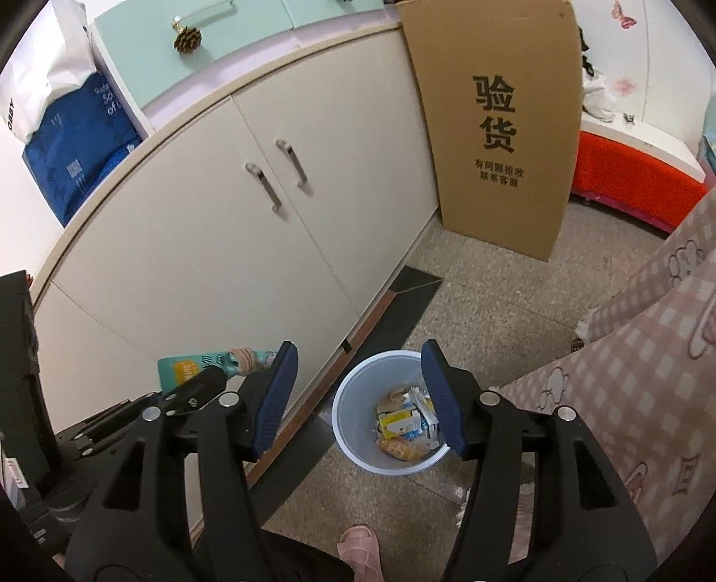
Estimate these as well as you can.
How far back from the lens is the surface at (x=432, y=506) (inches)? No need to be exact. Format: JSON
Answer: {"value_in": 19}
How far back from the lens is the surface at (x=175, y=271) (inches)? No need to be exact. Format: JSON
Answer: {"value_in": 14}
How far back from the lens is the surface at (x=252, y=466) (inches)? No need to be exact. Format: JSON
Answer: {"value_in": 25}
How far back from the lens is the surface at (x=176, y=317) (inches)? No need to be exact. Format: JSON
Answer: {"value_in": 14}
